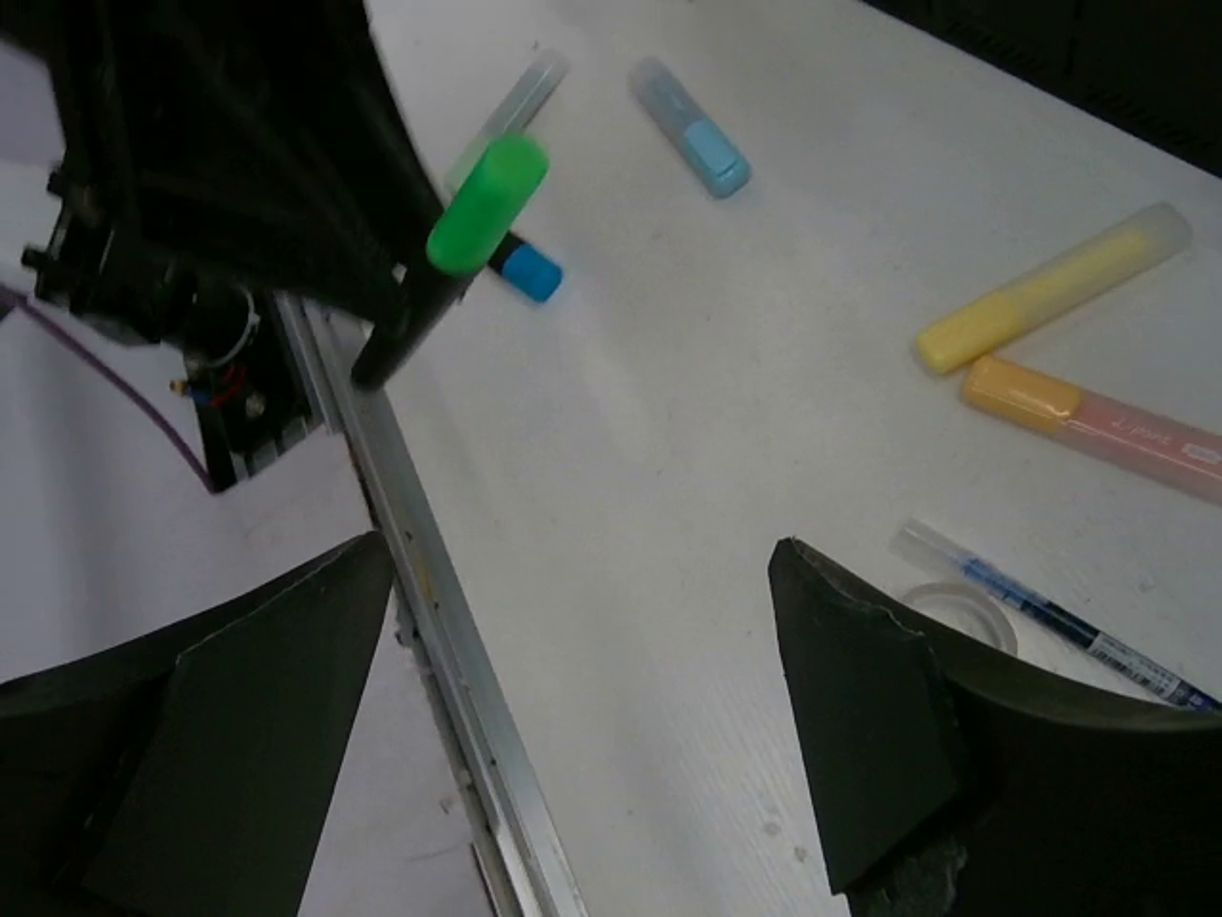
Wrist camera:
Question: Please, the length of the green cap at 482,211, in cm?
Answer: 4.0 centimeters

Question: will need to grip the green cap at 482,211, how wide is it
Report lengths in cm.
Answer: 1.4 centimeters

Question: What's the range from the camera to the green cap at 482,211, in cm?
Answer: 18.3 centimeters

